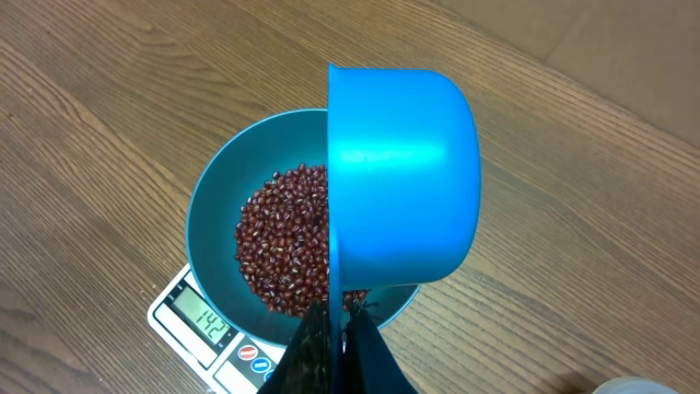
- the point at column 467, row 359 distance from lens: 302 millimetres
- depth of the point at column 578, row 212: 353 millimetres
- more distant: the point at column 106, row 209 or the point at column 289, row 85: the point at column 289, row 85
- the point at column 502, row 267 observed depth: 331 millimetres
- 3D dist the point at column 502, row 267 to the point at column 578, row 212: 102 millimetres
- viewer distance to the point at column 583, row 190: 362 millimetres
